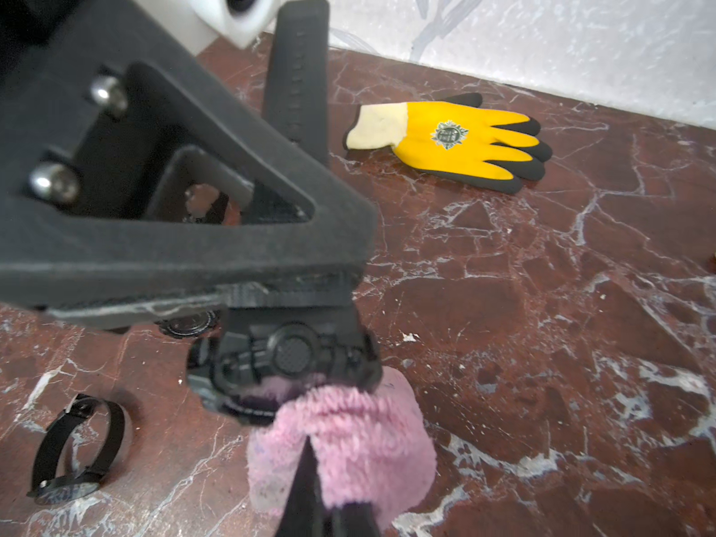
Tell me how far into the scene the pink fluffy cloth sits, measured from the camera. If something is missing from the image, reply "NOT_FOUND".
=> 73 mm.
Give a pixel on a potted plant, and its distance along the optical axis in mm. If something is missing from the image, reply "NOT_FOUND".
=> NOT_FOUND
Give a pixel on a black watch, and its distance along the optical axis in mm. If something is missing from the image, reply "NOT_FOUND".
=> x=68, y=491, 212 mm
